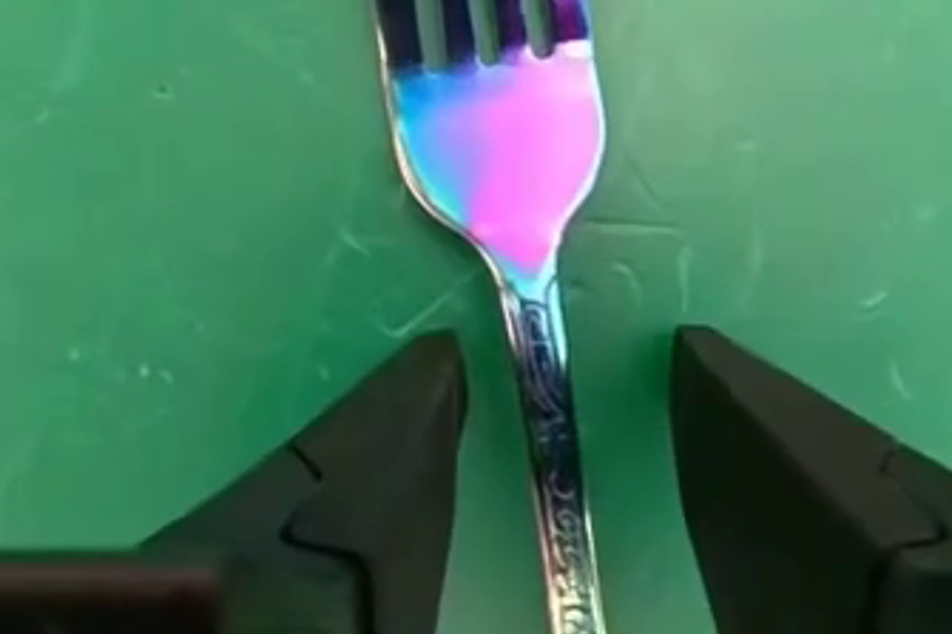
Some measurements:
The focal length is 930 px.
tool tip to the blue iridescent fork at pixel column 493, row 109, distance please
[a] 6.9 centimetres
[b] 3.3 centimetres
b
